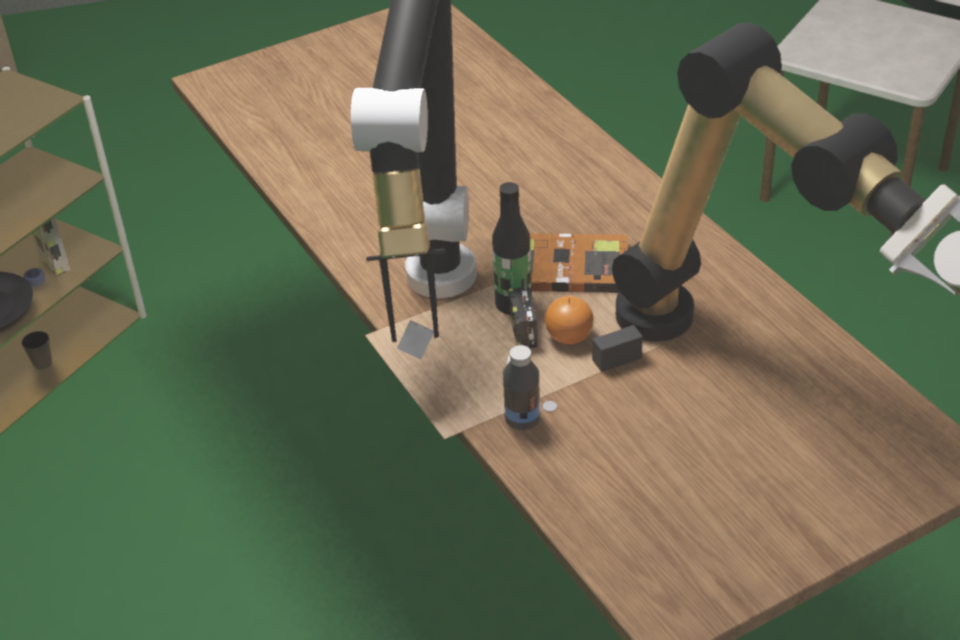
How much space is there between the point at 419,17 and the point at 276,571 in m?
1.502

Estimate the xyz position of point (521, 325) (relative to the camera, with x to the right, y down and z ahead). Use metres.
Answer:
(0.064, 0.008, 2.246)

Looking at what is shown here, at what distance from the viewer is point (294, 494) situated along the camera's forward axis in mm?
3326

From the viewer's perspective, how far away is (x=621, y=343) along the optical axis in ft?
7.255

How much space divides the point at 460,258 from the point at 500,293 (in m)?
0.116

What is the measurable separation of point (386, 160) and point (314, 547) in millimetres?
1387

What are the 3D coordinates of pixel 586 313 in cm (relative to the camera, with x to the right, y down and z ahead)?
(16.5, -1.0, 224.8)

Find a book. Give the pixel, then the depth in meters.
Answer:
[575,262], 2.405 meters

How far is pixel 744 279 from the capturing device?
238.5cm

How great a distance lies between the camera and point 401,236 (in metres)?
2.072

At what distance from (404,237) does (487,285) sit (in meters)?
0.356

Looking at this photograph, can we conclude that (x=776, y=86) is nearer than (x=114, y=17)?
Yes

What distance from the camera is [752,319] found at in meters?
2.310

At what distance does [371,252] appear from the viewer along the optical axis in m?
2.482

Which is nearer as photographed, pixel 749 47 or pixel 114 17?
pixel 749 47

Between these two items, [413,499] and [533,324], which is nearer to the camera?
[533,324]

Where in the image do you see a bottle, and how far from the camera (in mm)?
(521, 390), 2093 mm

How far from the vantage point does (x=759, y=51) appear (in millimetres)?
1901

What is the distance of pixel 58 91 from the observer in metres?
3.407
